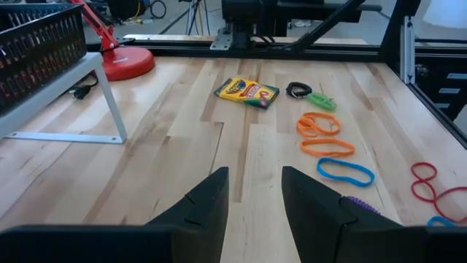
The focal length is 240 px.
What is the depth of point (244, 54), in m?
0.61
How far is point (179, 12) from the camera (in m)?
4.48
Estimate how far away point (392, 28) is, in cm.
54.2
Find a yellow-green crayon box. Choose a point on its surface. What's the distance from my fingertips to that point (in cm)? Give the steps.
Where the fingertips would meet: at (257, 175), depth ≈ 11.0 cm
Yellow-green crayon box: at (242, 90), depth ≈ 46.5 cm
Ahead = object depth - fingertip depth = 46.5 - 11.0 = 35.5 cm
Right of the fingertips ≈ 0.4 cm
Down from the fingertips ≈ -10.3 cm
Straight-line distance = √(ahead² + right² + down²) = √(35.5² + 0.4² + (-10.3)²) = 37.0 cm
